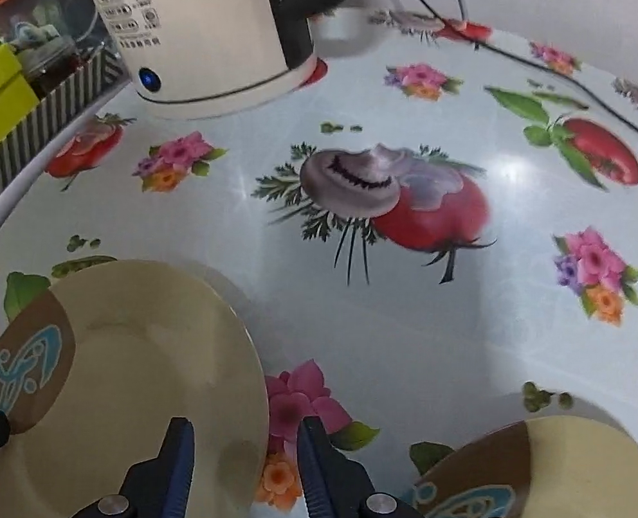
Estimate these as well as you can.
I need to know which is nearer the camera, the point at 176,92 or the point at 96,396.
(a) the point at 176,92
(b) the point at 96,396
b

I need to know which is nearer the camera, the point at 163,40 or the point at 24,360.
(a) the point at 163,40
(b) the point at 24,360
b

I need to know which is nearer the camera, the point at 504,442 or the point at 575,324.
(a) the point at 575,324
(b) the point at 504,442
b

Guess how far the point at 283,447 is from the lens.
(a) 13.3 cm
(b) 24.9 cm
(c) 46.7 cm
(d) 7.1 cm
a

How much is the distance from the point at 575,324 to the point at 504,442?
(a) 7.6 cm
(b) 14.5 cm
a

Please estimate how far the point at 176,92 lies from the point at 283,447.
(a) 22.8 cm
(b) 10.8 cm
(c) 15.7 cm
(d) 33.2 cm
a

